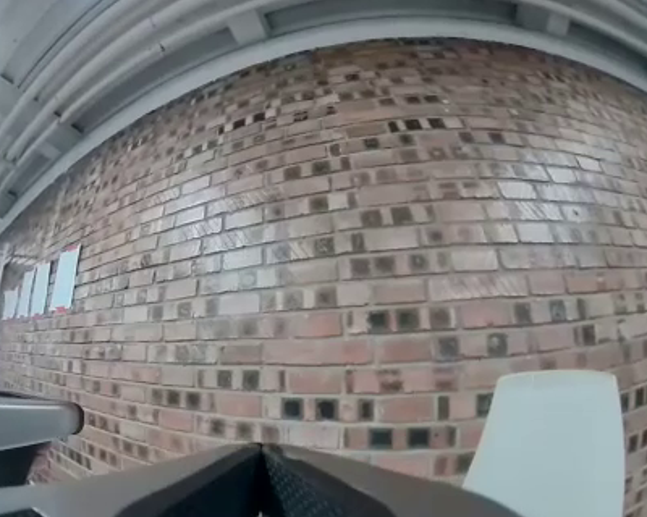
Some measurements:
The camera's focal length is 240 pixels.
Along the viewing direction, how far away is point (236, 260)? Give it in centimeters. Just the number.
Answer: 58.6
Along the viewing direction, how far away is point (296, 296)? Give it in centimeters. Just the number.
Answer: 53.4
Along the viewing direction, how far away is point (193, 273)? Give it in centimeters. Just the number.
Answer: 59.0
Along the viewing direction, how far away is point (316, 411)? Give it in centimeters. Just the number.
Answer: 43.5
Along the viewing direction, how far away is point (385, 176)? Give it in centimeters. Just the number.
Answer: 62.3
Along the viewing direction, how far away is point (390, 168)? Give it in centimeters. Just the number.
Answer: 63.1
